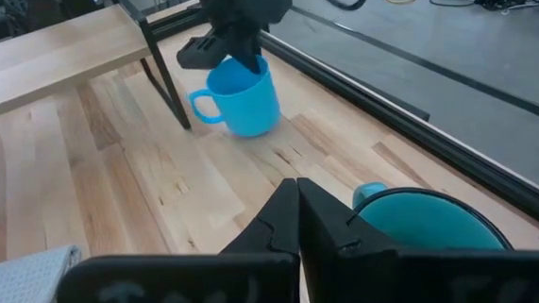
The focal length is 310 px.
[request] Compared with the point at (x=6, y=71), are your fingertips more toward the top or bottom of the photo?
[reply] The fingertips are nearer the bottom of the photo than the point at (x=6, y=71).
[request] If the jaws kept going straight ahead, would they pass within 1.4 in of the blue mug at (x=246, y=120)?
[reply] No
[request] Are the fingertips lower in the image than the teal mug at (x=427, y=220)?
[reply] No.
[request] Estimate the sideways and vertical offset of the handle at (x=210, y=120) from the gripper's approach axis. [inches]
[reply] The alignment correction needed for the handle at (x=210, y=120) in the gripper frame is 3.6 in to the left and 3.4 in down.
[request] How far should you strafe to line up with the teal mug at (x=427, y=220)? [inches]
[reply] Around 4.7 in to the right.
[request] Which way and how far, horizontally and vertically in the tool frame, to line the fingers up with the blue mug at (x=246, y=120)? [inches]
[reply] Move 1.3 in to the left and 2.9 in down.
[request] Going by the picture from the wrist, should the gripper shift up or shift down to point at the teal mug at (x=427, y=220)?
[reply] Should be down.
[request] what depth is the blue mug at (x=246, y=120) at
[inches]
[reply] Roughly 16.7 in.
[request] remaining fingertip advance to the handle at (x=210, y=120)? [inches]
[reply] Close to 13.7 in.
